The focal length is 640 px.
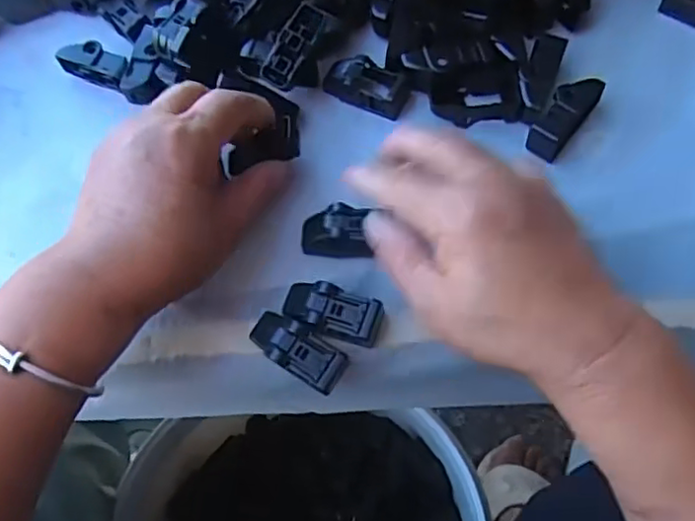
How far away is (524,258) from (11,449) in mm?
221

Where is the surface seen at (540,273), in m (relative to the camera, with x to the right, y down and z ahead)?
(0.077, 0.006, 0.252)

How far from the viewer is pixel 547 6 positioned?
38.0 cm

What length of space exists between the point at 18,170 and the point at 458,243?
0.266 meters

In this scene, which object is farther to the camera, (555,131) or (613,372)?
(555,131)

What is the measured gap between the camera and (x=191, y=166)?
29.2 cm

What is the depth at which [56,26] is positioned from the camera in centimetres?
42.1

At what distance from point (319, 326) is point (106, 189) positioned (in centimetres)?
11.6

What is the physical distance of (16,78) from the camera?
40.4 cm

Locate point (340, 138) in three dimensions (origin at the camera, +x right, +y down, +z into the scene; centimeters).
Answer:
(-0.4, -6.9, 37.0)

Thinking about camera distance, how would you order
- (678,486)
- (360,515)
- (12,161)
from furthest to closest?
(360,515)
(12,161)
(678,486)

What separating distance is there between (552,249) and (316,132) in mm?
167

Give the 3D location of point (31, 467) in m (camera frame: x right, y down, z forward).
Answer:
(-0.134, 0.088, 0.269)

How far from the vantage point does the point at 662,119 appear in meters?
0.360

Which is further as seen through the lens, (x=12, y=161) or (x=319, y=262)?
(x=12, y=161)

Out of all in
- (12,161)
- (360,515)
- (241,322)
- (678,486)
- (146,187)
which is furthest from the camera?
(360,515)

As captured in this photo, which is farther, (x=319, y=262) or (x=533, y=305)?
(x=319, y=262)

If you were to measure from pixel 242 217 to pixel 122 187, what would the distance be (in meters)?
0.061

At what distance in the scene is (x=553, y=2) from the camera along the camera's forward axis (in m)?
0.382

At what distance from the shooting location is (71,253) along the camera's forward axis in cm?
28.1

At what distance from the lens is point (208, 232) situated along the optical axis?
0.304m

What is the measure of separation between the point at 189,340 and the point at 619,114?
26.8cm

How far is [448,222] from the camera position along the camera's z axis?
265mm
